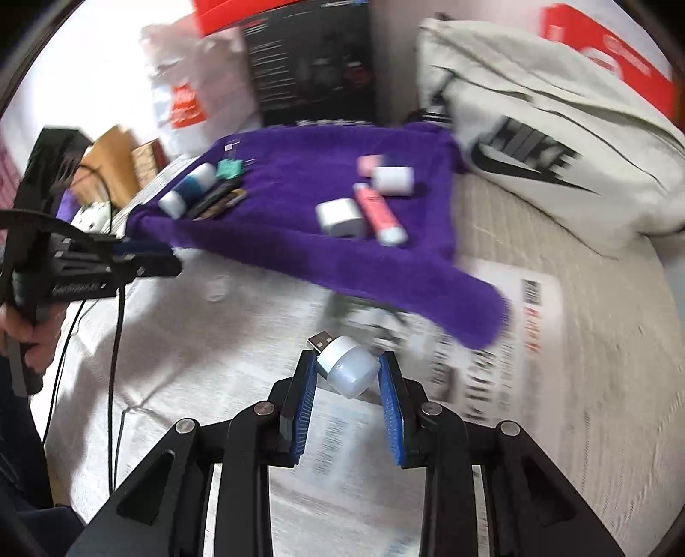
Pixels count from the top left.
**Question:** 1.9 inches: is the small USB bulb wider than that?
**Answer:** no

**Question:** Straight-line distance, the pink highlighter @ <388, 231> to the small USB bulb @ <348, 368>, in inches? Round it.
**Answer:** 5 inches

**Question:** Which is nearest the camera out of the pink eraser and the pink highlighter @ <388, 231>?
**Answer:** the pink highlighter

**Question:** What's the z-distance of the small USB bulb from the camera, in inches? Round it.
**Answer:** 4 inches

